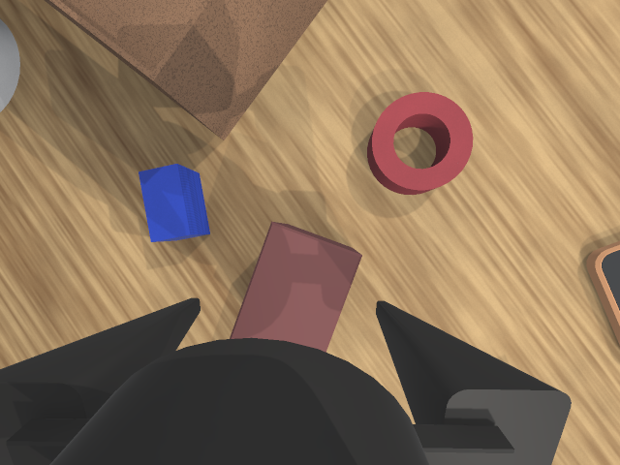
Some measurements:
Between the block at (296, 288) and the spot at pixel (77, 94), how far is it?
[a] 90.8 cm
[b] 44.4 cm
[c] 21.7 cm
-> c
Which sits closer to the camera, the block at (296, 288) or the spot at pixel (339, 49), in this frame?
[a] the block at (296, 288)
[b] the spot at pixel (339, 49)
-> a
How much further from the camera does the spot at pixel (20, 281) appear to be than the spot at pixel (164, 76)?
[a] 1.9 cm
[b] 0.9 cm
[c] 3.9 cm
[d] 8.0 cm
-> d
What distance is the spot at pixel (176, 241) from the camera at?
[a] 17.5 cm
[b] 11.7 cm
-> a
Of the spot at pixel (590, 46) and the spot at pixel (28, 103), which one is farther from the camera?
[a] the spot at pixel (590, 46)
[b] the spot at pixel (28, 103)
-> b
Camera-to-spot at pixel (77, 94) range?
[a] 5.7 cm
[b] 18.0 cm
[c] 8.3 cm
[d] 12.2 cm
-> b
